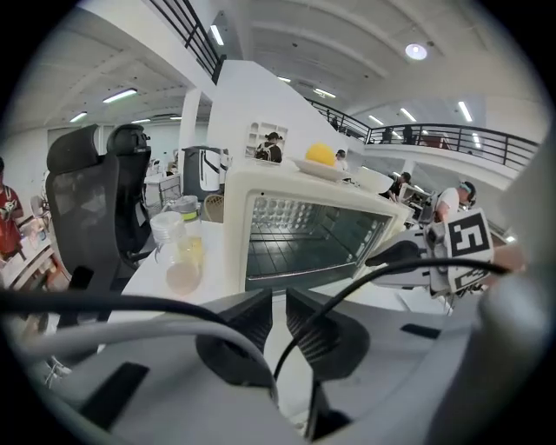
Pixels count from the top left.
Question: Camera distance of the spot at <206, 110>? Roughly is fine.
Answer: Its depth is about 2.67 m.

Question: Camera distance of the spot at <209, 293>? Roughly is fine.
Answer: Its depth is about 0.25 m.

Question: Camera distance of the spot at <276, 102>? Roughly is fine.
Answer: Its depth is about 2.51 m.

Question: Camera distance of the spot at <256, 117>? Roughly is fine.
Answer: Its depth is about 2.62 m.

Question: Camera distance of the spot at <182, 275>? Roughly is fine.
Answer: Its depth is about 0.21 m.

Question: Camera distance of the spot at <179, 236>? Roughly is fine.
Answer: Its depth is about 0.19 m.

